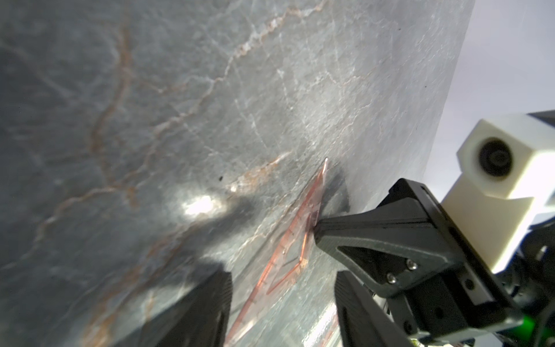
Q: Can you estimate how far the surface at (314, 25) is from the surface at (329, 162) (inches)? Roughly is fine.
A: About 3 inches.
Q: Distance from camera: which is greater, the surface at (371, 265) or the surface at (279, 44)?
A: The surface at (371, 265).
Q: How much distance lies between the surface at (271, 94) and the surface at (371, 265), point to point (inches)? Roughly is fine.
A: About 5 inches.
